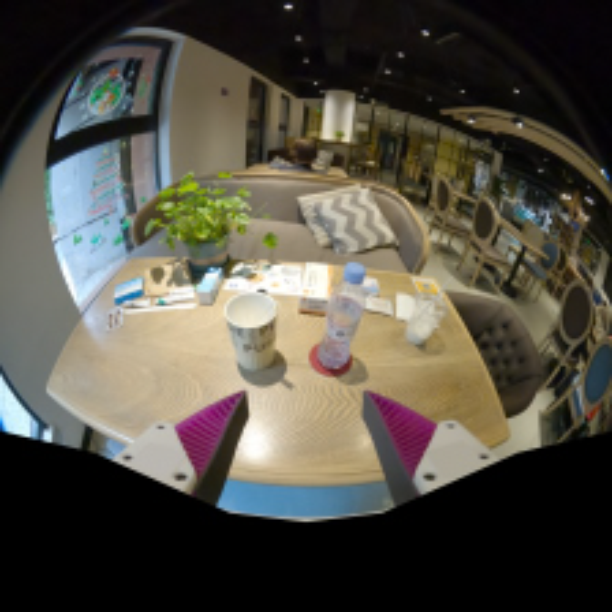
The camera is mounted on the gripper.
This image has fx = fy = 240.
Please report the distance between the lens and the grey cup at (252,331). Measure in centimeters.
36.6
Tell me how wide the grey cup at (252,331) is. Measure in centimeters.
7.2
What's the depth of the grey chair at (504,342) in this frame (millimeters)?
742
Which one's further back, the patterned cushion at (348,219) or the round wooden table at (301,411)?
patterned cushion
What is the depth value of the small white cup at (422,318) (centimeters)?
49.4
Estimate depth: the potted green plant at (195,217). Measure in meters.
0.557
